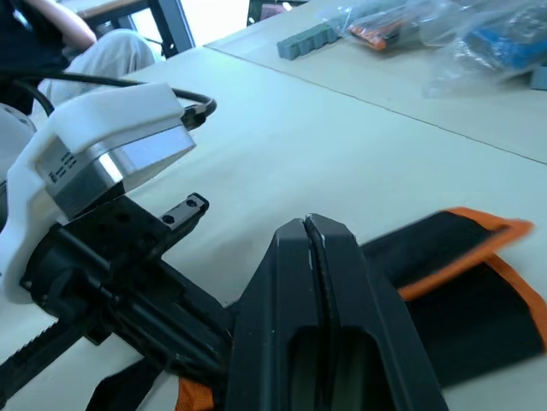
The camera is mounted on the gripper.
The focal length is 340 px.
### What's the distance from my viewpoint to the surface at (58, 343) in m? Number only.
0.131

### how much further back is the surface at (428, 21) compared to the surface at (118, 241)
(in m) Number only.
0.194

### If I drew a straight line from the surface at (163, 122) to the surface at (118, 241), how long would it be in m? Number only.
0.053

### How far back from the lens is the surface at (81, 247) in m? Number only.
0.127

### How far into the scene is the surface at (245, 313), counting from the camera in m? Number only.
0.063

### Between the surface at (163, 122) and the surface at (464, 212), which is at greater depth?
surface at (464, 212)

